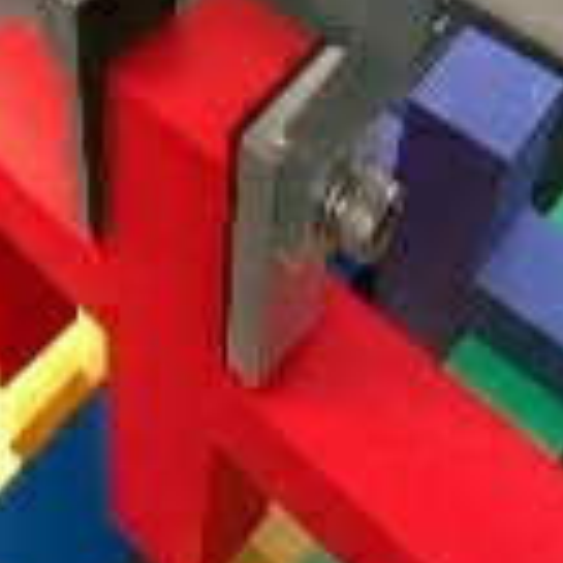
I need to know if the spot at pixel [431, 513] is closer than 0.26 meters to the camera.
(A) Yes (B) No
(A)
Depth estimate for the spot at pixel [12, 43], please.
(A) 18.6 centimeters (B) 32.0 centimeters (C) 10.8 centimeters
(A)
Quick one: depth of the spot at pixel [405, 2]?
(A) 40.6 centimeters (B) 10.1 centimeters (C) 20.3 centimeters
(B)
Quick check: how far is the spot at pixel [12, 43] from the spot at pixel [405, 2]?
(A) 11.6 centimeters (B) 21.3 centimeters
(A)
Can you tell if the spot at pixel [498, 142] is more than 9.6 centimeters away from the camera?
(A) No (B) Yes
(B)
